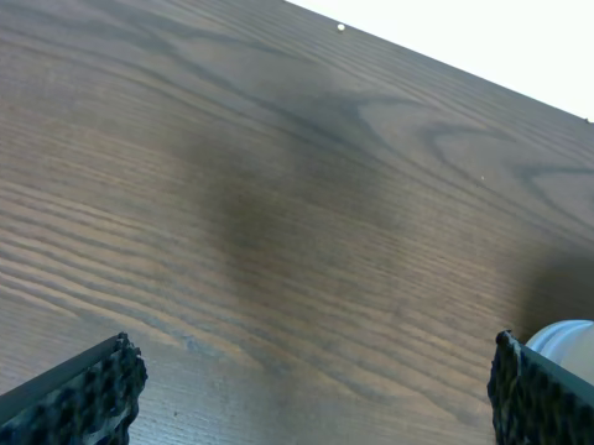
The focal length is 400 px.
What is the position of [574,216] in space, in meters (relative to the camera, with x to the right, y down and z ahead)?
(0.285, -0.006, 0.392)

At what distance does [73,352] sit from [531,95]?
19.68 inches

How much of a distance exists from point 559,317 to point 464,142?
7.43 inches

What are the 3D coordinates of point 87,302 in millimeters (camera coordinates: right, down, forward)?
(-150, 57, 295)

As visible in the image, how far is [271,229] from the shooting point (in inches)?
13.21

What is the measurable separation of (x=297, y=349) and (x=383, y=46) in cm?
31.9

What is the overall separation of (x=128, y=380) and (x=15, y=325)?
249 millimetres

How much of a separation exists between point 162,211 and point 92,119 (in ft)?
0.329

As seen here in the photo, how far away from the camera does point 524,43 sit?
0.381m

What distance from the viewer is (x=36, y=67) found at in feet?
1.141

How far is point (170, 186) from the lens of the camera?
1.094 ft

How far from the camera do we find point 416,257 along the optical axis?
349 millimetres

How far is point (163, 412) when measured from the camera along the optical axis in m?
0.280

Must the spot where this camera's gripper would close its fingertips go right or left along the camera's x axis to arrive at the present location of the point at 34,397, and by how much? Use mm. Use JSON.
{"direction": "left", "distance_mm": 48}

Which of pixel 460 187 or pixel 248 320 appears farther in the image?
pixel 460 187

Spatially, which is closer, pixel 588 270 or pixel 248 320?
pixel 248 320

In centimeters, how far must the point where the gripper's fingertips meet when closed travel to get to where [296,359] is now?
22.2

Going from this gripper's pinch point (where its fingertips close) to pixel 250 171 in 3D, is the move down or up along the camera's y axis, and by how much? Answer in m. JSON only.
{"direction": "up", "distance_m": 0.078}

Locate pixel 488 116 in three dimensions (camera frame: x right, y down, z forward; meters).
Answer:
(0.204, -0.113, 0.415)

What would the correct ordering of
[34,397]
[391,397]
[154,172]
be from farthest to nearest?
1. [154,172]
2. [391,397]
3. [34,397]

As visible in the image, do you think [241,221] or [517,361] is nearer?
[517,361]

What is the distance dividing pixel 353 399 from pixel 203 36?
348 millimetres

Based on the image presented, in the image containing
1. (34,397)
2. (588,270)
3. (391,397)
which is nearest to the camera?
(34,397)

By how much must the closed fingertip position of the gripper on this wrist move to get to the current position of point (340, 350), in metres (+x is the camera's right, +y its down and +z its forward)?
(0.030, 0.066, 0.218)

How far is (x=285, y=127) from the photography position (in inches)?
14.50

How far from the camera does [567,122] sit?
432 millimetres

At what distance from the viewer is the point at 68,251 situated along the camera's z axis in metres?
0.305
